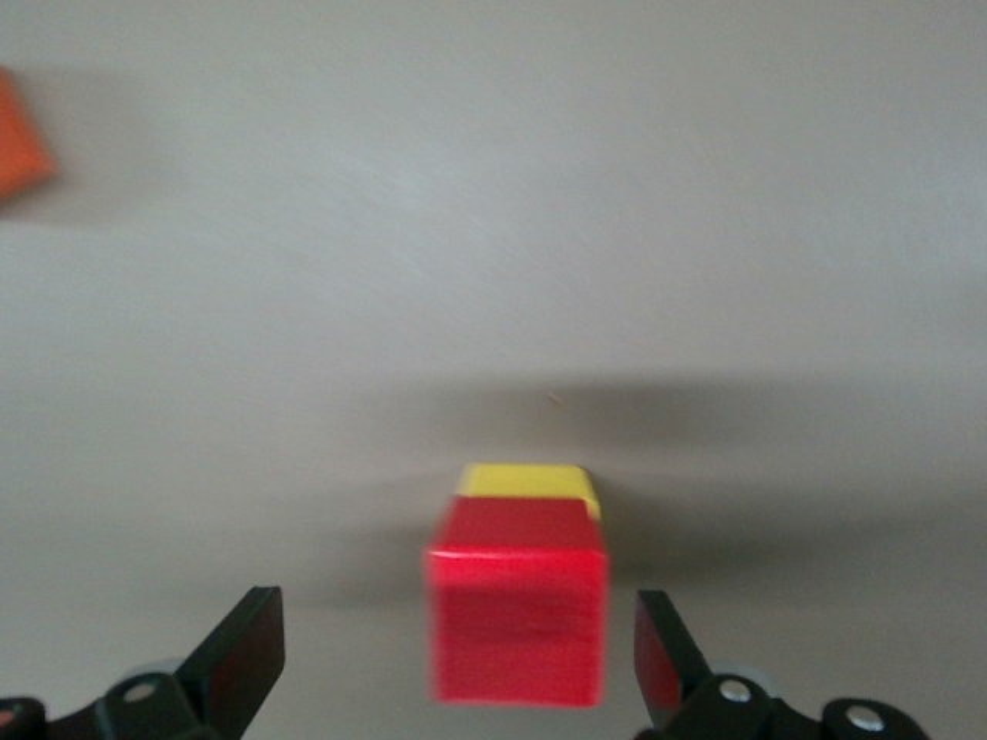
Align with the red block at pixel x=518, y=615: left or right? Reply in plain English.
For alignment with the red block at pixel x=518, y=615, the direction of travel is right.
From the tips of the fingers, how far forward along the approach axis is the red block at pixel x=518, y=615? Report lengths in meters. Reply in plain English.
To be level with the red block at pixel x=518, y=615, the gripper must still advance 0.012 m.
